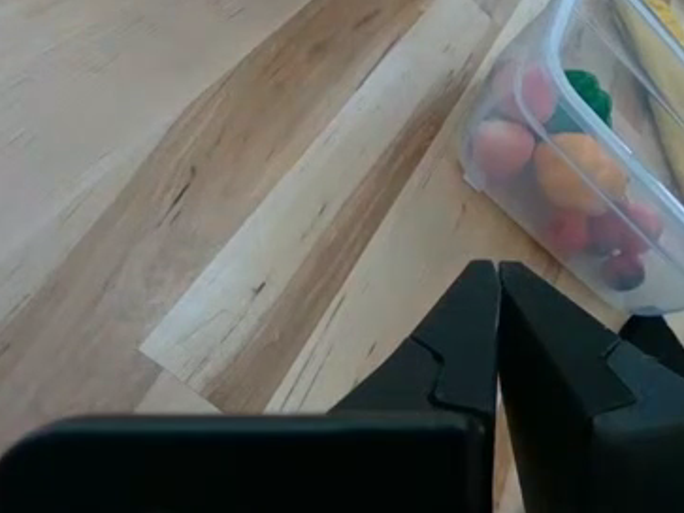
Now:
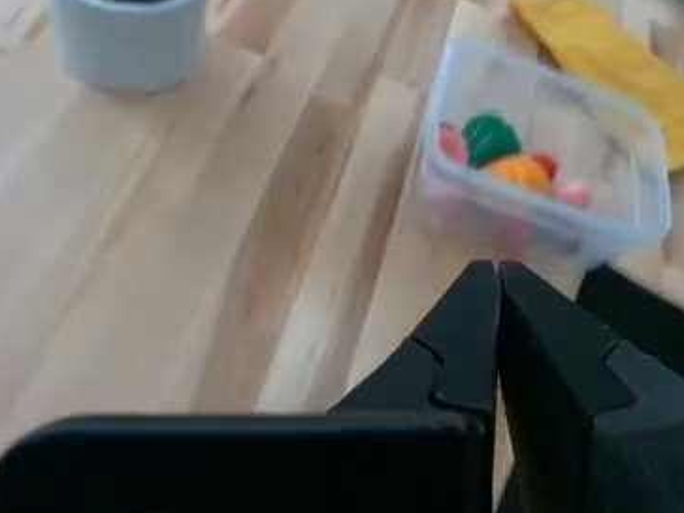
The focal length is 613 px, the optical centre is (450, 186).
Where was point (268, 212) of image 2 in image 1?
[265, 65]
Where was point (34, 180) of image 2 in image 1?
out of view
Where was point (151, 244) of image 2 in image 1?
[71, 23]
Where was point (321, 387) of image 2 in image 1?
[259, 346]
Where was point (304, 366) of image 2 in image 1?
[244, 304]
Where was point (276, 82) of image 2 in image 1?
out of view
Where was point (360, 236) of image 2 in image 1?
[378, 155]
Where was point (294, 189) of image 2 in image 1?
[311, 54]
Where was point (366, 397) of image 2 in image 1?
on the gripper
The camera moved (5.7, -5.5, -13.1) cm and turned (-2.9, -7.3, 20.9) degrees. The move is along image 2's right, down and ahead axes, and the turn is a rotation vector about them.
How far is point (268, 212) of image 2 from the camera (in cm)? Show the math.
Same point in image 1: (265, 65)
Lens distortion: small
Corrected for the turn = (265, 65) rotated by (2.9, 7.3, -20.9) degrees = (309, 96)
Parallax in y = 96 − 212 = -116 px
Pixels from centre = 96 − 186 = -90 px
Depth = (focal length × move down − pixels from centre × move ahead) / parallax = (613 × (-5.5) − (-90) × (-13.1)) / (-116) = (-3371.5 − 1179) / (-116) = -4550.5 / (-116) = 39.2 cm
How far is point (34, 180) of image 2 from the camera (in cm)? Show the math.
Same point in image 1: out of view, so can't triangulate
Depth ≈ 35.2 cm
